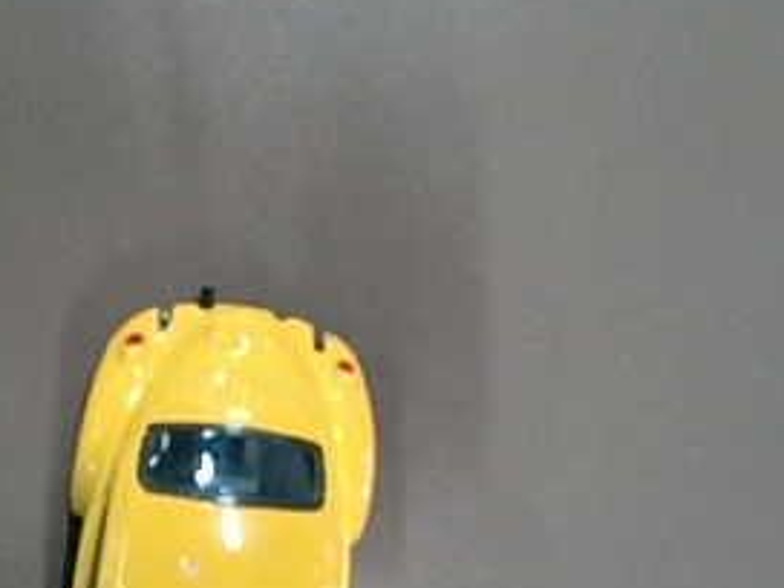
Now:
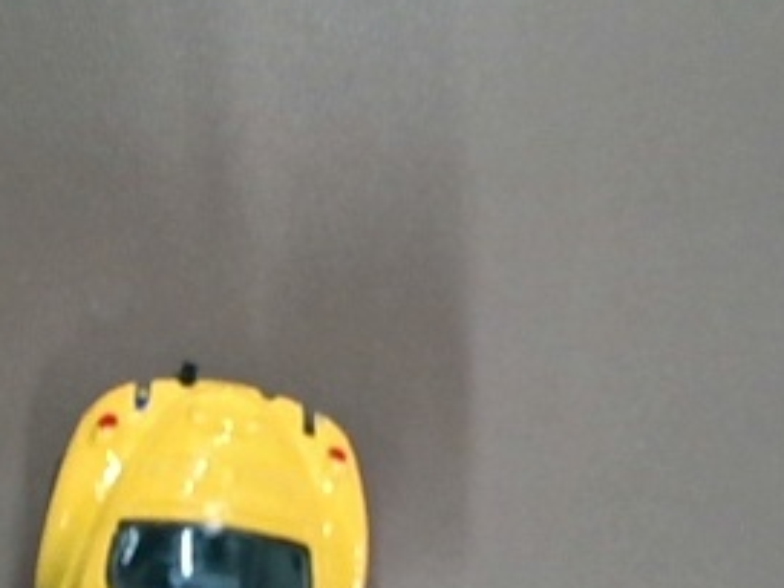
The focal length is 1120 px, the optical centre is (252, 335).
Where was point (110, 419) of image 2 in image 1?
[137, 338]
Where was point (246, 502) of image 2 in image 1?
[263, 407]
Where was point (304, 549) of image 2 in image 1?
[316, 448]
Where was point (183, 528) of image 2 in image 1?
[205, 430]
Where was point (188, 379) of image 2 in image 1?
[207, 302]
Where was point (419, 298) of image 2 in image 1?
[418, 226]
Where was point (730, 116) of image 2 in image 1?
[705, 50]
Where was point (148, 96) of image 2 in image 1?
[164, 43]
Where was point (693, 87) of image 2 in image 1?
[669, 24]
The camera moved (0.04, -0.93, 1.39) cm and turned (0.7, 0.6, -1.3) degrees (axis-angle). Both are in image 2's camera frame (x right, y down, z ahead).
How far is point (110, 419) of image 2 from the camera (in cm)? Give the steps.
Same point in image 1: (137, 338)
Lens distortion: small
Without the rotation = (137, 338) rotated by (-0.7, -0.6, 1.3) degrees = (125, 349)
Disparity in y = 349 - 419 = -70 px
Pixels from centre = 349 - 335 = 14 px
Depth = (focal length · move down - pixels from centre · move ahead) / disparity = (1120 · (-0.93) - 14 · 1.39) / (-70) = (-1041.6 - 19.46) / (-70) = -1061.06 / (-70) = 15.2 cm
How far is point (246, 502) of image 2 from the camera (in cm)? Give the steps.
Same point in image 1: (263, 407)
Lens distortion: small
Without the rotation = (263, 407) rotated by (-0.7, -0.6, 1.3) degrees = (249, 421)
Disparity in y = 421 - 502 = -81 px
Pixels from centre = 421 - 335 = 86 px
Depth = (focal length · move down - pixels from centre · move ahead) / disparity = (1120 · (-0.93) - 86 · 1.39) / (-81) = (-1041.6 - 119.54) / (-81) = -1161.14 / (-81) = 14.3 cm
